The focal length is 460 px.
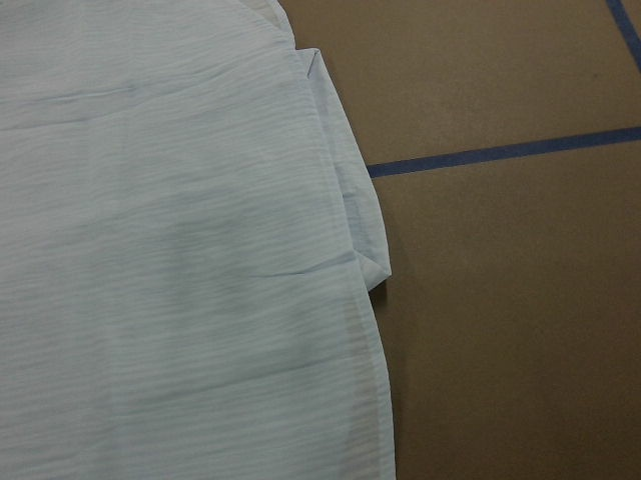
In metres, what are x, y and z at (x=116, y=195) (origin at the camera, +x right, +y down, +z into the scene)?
(-0.145, -0.030, 0.328)

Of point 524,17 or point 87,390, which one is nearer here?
point 87,390

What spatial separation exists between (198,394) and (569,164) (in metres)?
0.265

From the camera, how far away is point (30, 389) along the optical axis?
0.913ft

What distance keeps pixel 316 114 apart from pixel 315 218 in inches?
3.44

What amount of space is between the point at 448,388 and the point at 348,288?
7.7cm

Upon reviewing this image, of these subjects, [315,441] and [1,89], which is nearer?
[315,441]

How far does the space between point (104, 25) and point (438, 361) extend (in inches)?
15.95

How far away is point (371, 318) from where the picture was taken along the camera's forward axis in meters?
0.264

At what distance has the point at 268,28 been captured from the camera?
15.18 inches

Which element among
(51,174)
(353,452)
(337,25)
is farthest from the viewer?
(337,25)

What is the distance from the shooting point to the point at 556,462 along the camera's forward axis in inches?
8.86

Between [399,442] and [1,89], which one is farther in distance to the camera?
[1,89]

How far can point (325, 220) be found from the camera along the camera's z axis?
0.961 ft

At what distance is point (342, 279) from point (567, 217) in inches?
5.52

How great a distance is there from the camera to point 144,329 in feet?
0.928

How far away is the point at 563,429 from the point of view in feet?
0.756

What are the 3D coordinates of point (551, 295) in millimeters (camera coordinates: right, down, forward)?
(128, 32, 259)

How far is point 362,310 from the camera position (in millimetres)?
266

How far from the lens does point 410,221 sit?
0.292m

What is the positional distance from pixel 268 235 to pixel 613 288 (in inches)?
7.95

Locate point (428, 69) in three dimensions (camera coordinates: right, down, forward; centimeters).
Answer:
(7.9, -12.5, 34.3)

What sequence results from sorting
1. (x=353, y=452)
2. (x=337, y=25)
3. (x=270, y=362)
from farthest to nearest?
(x=337, y=25) > (x=270, y=362) > (x=353, y=452)
